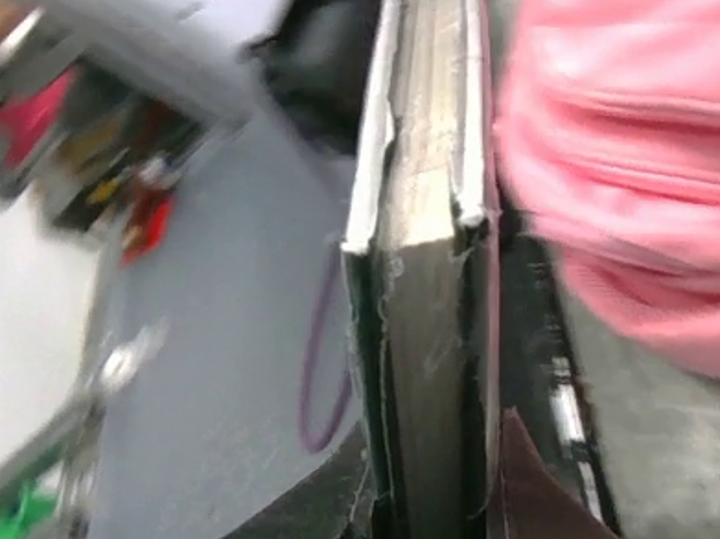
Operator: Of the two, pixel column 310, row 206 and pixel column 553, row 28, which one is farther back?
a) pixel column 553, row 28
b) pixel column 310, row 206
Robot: b
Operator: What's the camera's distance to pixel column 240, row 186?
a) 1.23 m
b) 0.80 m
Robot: b
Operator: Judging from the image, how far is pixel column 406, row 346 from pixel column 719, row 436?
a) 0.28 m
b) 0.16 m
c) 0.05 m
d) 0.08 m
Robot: a
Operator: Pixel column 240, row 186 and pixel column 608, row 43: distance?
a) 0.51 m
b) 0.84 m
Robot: a
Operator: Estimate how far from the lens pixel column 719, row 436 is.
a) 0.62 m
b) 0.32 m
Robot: b
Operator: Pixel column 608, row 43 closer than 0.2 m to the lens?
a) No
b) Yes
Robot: a
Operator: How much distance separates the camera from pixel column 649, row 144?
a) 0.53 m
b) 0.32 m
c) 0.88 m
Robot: b
